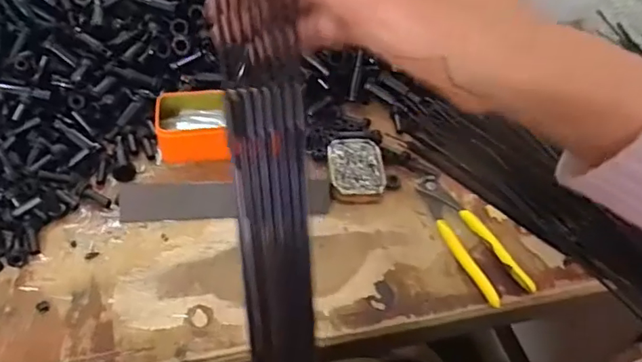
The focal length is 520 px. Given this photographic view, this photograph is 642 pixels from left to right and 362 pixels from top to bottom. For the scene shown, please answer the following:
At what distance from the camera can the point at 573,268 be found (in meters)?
0.538

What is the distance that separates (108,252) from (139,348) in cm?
11.1

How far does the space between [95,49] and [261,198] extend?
0.518 m

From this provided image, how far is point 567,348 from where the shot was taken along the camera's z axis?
0.936 metres

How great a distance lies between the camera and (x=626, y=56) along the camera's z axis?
17.7cm

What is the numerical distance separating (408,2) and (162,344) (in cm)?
37.9

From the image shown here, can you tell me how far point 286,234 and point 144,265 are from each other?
12.08 inches

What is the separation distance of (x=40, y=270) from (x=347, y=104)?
0.407m

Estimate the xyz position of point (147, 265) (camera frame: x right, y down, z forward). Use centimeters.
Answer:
(-16.9, 8.2, 50.8)

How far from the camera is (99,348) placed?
44.4 centimetres

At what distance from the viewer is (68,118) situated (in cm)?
60.5

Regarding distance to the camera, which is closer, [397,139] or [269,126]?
[269,126]

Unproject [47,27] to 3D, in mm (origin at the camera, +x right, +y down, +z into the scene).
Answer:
(-346, -194, 659)

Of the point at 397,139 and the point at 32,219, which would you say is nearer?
the point at 32,219

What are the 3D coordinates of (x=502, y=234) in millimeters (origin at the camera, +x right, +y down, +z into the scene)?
(193, 57, 555)

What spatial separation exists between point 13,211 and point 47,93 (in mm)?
165

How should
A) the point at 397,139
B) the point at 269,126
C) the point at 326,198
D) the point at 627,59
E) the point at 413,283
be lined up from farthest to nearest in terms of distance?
1. the point at 397,139
2. the point at 326,198
3. the point at 413,283
4. the point at 269,126
5. the point at 627,59

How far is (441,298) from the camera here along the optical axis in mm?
502

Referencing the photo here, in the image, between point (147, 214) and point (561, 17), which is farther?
point (561, 17)

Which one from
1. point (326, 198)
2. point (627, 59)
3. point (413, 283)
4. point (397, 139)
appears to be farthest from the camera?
point (397, 139)

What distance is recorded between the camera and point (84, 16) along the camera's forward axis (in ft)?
2.215

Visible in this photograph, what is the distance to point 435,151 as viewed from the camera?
0.632 m

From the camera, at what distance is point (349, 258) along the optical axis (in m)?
0.545
